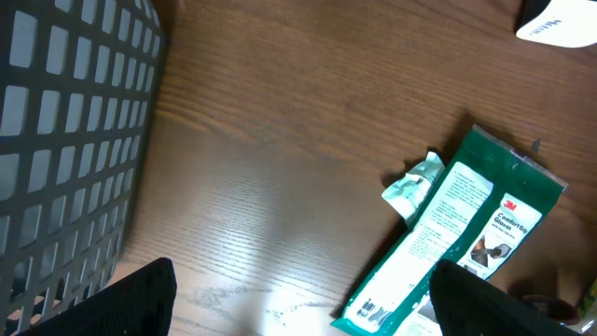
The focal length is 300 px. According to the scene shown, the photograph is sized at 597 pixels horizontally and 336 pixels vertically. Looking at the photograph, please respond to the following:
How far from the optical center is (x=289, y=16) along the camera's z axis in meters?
0.352

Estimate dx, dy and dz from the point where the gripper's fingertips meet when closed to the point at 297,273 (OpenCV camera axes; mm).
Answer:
(-2, 103, 300)

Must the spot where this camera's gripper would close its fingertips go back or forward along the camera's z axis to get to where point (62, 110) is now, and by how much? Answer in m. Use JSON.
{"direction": "forward", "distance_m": 0.095}

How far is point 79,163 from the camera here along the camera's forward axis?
0.733ft

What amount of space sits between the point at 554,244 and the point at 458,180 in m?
0.186

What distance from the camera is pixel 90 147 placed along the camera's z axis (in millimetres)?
230

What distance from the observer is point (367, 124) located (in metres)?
0.370

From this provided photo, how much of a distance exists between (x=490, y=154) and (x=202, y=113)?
336 millimetres

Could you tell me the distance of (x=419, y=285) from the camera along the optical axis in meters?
0.366

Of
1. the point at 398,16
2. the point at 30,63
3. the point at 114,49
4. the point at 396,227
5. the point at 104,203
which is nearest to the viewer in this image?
the point at 30,63

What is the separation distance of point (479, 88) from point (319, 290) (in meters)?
0.324

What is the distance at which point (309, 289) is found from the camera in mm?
399

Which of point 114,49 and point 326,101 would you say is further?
point 326,101

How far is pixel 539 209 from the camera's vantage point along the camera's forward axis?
34.8cm

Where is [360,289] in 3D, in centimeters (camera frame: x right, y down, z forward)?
(7.7, 15.3, 38.0)

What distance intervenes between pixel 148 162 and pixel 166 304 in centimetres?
31.9

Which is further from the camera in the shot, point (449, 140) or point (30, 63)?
point (449, 140)

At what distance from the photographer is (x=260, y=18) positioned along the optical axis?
0.352 metres

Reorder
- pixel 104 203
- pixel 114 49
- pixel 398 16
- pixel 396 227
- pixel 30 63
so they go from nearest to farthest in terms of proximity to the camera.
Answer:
pixel 30 63
pixel 114 49
pixel 104 203
pixel 398 16
pixel 396 227

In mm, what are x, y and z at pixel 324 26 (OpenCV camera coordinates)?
(29, -166, 354)

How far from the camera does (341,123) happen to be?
369 mm

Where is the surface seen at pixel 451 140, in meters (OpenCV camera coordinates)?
(0.189, -0.034, 0.373)

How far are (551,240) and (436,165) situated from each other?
19.6 centimetres

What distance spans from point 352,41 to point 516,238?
301mm

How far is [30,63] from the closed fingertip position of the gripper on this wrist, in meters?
0.176

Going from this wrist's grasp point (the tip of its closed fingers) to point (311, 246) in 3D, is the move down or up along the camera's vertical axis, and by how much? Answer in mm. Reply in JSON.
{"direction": "down", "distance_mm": 67}

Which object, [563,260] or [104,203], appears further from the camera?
[563,260]
